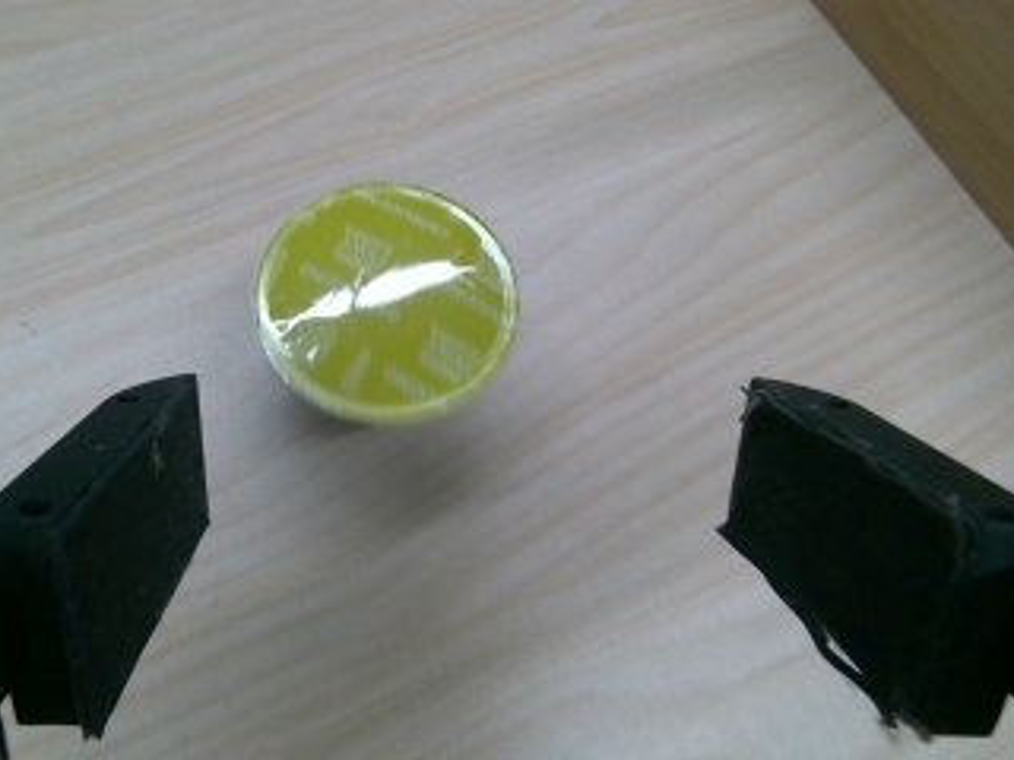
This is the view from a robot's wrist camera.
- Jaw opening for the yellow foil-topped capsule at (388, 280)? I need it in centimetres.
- 5 centimetres
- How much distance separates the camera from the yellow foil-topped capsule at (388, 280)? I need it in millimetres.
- 132 millimetres
